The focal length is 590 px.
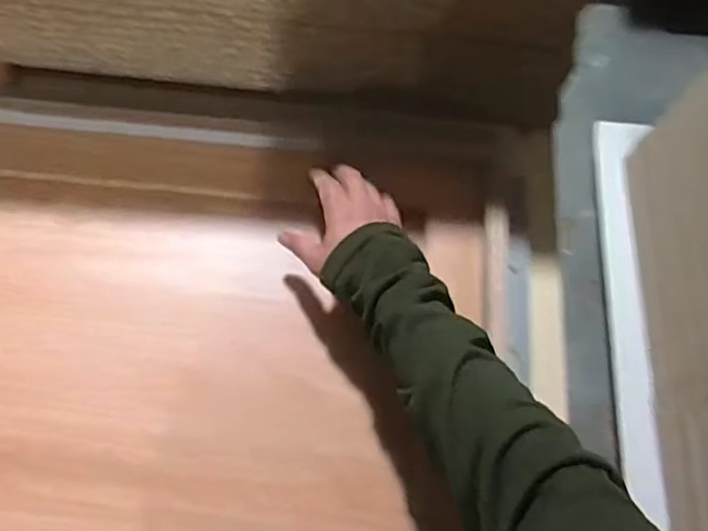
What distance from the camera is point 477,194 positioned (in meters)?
0.595

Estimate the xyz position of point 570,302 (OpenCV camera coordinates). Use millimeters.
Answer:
(517, 94, 1456)

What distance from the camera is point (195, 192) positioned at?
0.592 m

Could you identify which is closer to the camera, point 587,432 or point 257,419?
point 257,419

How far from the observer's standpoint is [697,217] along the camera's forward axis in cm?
116.7

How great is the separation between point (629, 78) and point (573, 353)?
0.709 m

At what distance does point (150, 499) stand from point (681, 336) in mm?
1101

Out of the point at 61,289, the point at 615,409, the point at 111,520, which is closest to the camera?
the point at 111,520

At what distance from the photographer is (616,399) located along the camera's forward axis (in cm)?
131.1

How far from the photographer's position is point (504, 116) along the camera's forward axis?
0.666 metres

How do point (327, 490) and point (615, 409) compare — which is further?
point (615, 409)

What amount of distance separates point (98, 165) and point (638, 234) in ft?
3.779

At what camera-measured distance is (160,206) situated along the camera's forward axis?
578mm

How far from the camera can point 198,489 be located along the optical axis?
49.7 cm

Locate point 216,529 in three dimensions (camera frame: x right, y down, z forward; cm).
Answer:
(-11.9, 22.7, 48.6)

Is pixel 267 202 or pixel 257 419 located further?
pixel 267 202

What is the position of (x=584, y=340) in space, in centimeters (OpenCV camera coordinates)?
(53.8, 18.1, 141.9)

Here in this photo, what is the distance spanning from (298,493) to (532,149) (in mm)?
428

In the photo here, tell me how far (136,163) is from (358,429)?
13.53 inches

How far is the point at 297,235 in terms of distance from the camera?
0.528m

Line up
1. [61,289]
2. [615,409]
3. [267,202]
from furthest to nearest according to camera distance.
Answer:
[615,409] → [267,202] → [61,289]

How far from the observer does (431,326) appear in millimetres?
411

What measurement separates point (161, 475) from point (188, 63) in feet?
1.312
